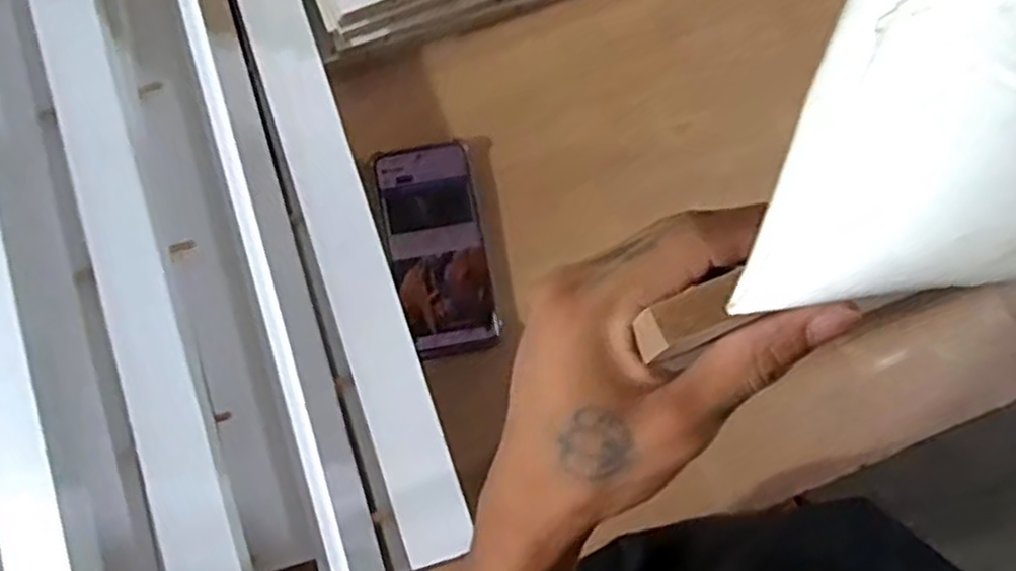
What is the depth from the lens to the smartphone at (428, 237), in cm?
58.4
